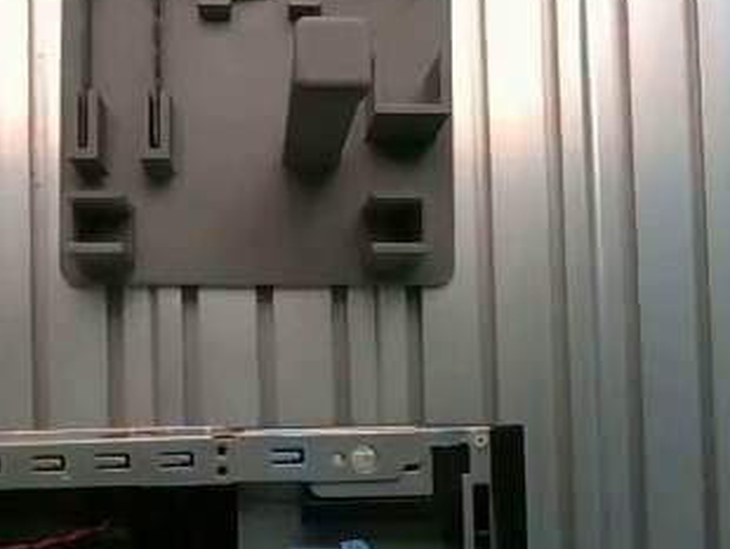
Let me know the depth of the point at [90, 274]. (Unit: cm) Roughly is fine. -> 48 centimeters
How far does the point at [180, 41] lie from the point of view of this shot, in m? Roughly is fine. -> 0.51 meters
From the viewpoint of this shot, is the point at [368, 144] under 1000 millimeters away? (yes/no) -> yes
